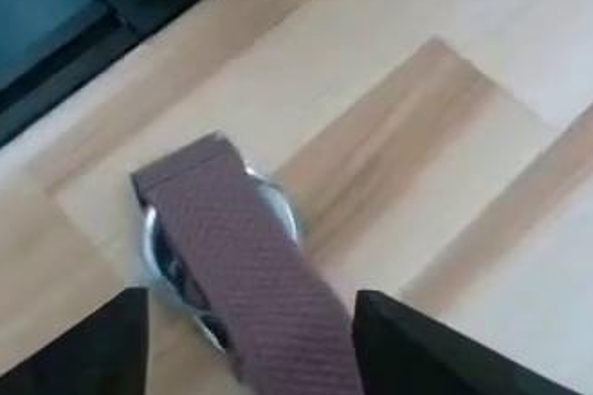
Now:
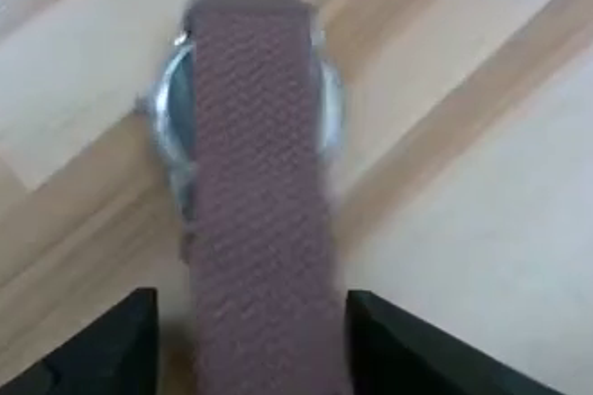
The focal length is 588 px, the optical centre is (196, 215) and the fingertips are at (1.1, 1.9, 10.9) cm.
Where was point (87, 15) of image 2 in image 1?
[176, 136]
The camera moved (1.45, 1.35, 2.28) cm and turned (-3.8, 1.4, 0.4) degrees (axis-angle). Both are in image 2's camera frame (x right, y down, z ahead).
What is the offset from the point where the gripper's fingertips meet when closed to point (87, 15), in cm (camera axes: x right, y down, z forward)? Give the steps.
Same point in image 1: (176, 136)
Lens distortion: small
Without the rotation = (176, 136) rotated by (3.8, -1.4, -0.4) degrees = (161, 96)
Disparity in y = 96 - 15 = 81 px
Pixels from centre = 96 - 215 = -119 px
Depth = (focal length * move down - pixels from centre * move ahead) / disparity = (588 * 1.35 - (-119) * 2.28) / 81 = (793.8 - (-271.32)) / 81 = 1065.12 / 81 = 13.1 cm
Right of the camera = (x - centre x) * depth / focal length = (87 - 196) * 13.1 / 588 = -2.4 cm
Down from the camera = (y - centre y) * depth / focal length = (15 - 215) * 13.1 / 588 = -4.5 cm
Offset = (right, down, depth) - fingertips = (-2.4, -4.5, 13.1) - (1.1, 1.9, 10.9) = (-3.5, -6.4, 2.2) cm
Between the fingers? no
